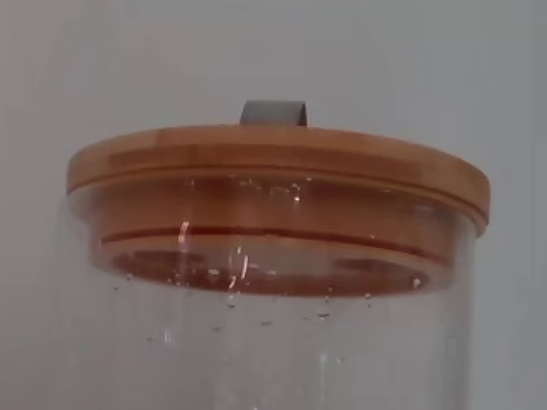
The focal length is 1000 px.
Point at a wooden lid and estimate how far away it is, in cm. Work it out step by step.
Location: (271, 151)
Edges: (83, 149), (488, 188)
Span in the image = sqrt((488 - 83)^2 + (188 - 149)^2) = 407 px
Physical span: about 12.8 cm
Distance from the camera = focal length * physical span / span in the image = 1000 * 12.8 / 407 = 31.4 cm
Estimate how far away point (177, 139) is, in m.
0.295
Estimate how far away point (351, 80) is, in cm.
48.3
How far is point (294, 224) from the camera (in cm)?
29.4
